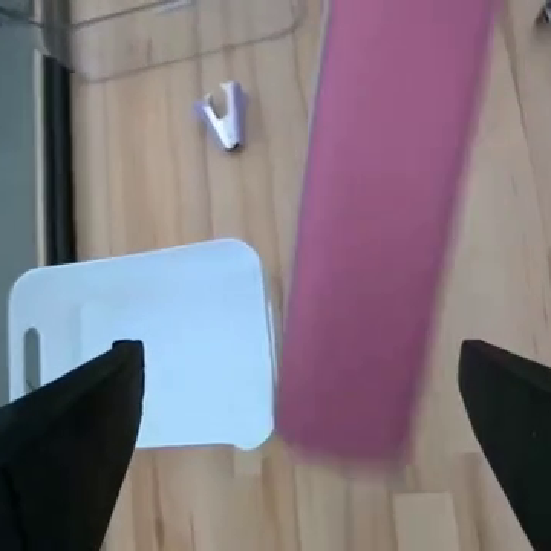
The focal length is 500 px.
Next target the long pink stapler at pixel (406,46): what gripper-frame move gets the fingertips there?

Right 0.017 metres, up 0.065 metres and forward 0.007 metres

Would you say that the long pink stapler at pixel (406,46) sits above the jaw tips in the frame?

Yes

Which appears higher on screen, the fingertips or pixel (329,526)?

The fingertips

